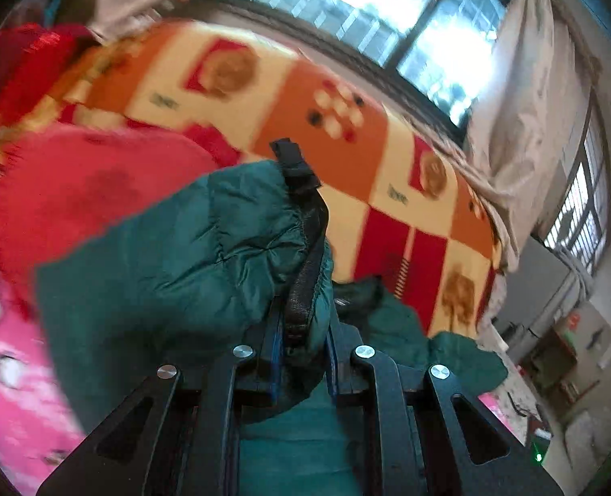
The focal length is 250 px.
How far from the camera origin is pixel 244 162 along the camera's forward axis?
413 millimetres

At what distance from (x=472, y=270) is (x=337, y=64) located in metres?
0.76

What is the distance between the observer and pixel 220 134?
394mm

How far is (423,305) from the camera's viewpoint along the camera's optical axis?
1.779ft

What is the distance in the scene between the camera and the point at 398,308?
459 millimetres

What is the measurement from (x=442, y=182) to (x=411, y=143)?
135 millimetres

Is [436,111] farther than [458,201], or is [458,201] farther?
[436,111]

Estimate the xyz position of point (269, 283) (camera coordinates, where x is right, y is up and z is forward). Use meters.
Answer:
(-0.017, -0.017, 0.118)

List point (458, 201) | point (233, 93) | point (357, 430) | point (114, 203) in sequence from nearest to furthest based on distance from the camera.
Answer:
1. point (114, 203)
2. point (357, 430)
3. point (233, 93)
4. point (458, 201)

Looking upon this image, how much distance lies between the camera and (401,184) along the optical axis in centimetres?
50.8

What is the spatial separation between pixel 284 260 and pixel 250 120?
0.37 meters

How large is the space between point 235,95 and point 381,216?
37.7 centimetres

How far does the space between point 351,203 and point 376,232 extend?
0.08 metres

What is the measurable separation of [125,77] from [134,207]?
32.3 cm

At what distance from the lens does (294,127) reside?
0.42 metres

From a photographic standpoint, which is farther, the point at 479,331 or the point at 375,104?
the point at 479,331

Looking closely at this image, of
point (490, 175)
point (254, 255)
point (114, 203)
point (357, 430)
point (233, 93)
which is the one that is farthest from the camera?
point (490, 175)

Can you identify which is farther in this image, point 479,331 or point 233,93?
point 479,331

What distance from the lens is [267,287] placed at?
11.7 centimetres

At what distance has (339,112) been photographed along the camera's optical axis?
44.7 cm

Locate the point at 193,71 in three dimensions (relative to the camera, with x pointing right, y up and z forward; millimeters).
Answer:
(-212, 336, 349)

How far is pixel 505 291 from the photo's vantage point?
760 millimetres

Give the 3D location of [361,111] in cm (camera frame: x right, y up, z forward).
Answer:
(12.2, 29.3, 46.5)
